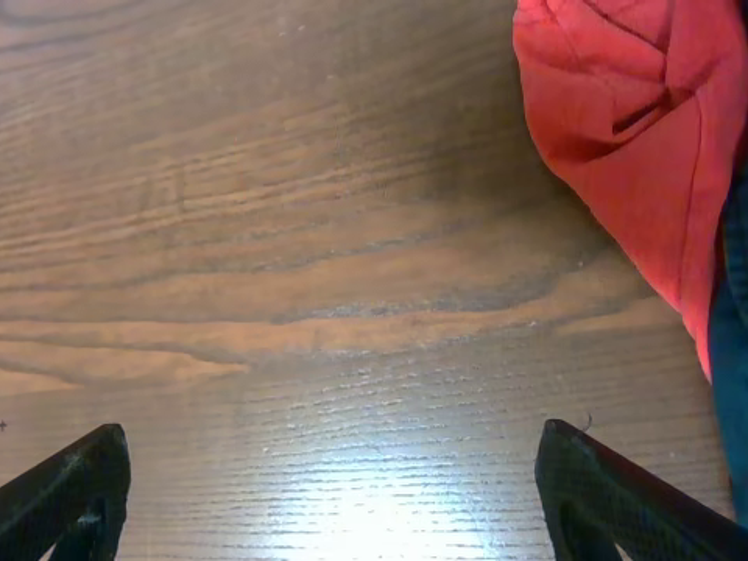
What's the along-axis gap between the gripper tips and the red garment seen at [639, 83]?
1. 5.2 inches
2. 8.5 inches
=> 1
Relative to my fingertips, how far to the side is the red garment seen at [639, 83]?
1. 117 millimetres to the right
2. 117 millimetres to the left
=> 1
